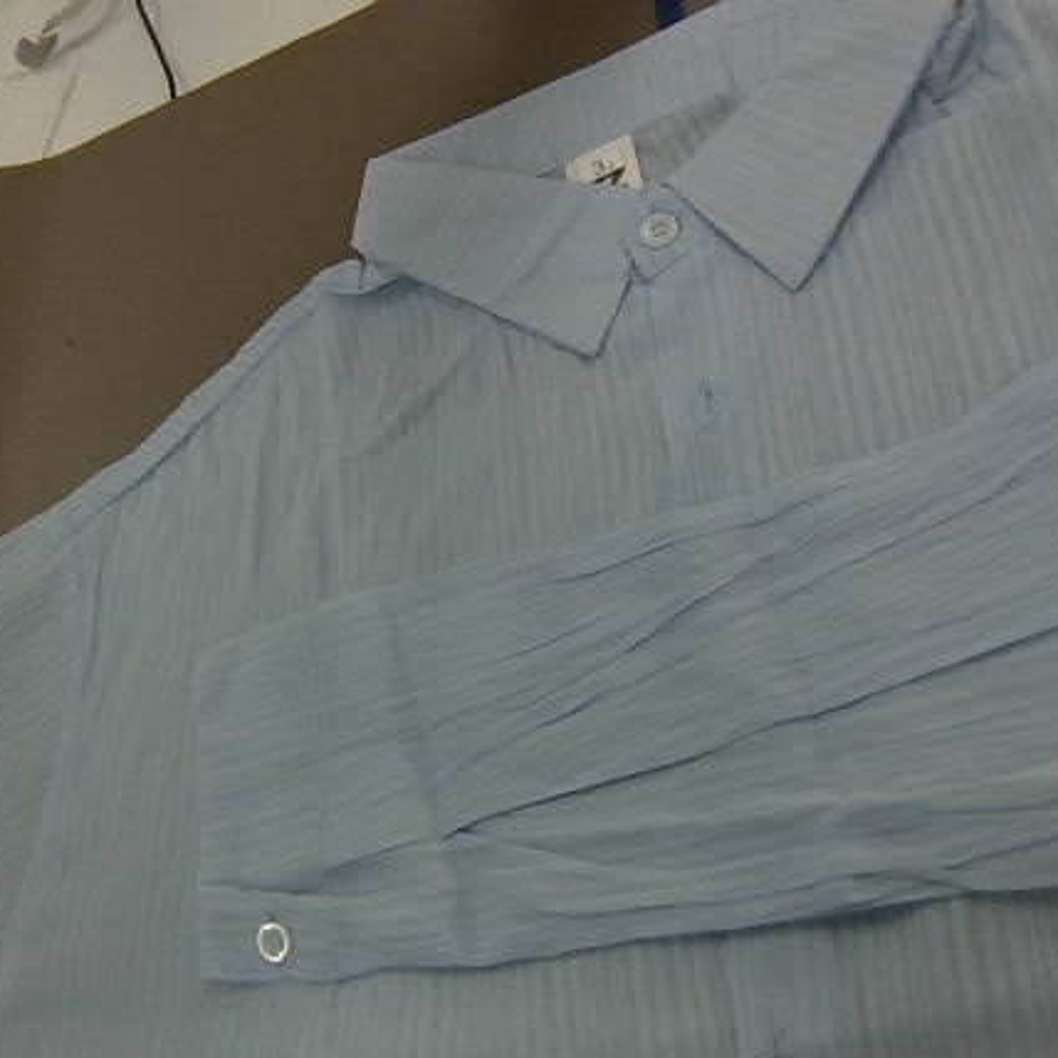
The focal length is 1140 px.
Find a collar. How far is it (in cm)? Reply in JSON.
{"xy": [461, 211], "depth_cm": 41.4}
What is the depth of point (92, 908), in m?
0.384
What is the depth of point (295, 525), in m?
0.404
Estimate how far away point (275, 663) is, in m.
0.385
